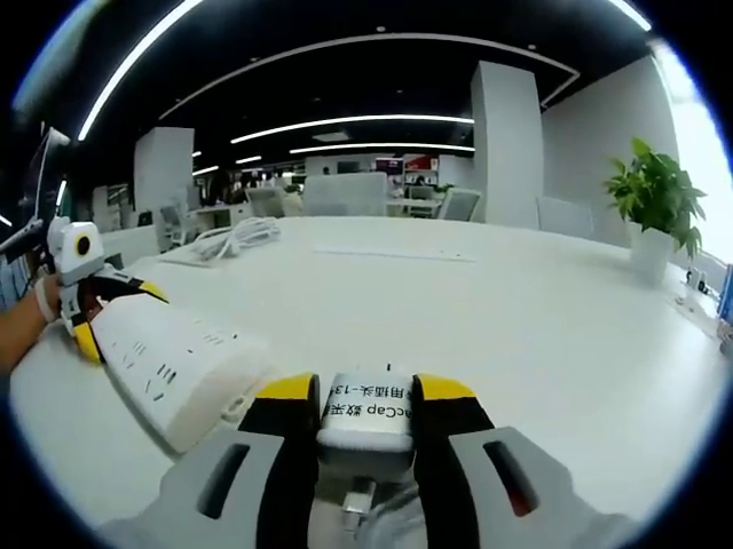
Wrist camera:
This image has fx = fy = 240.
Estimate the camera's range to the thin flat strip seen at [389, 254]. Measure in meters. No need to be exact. 0.4
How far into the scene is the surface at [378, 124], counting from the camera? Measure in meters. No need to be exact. 4.6
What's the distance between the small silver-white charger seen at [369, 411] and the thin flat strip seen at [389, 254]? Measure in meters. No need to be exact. 0.4
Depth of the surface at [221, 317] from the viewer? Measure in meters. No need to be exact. 0.2
